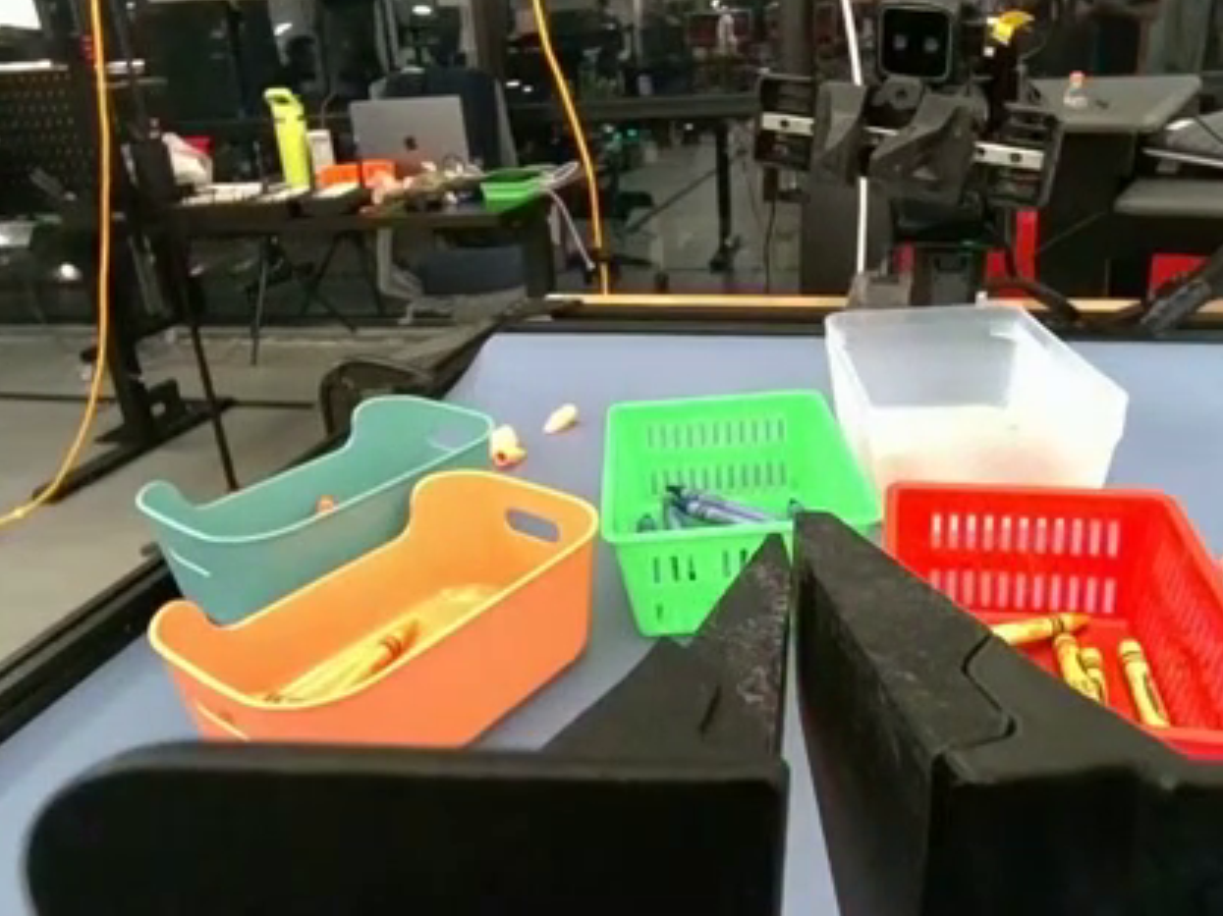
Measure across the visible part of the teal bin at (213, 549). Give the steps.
Real size ≈ 16.4 cm
Edge pixels: (170, 564), (473, 413)
Size in the image = √((473 − 170)² + (564 − 413)²) = 339 px
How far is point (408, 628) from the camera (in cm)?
40.9
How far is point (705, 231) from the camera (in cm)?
410.0
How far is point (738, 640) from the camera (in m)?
0.07
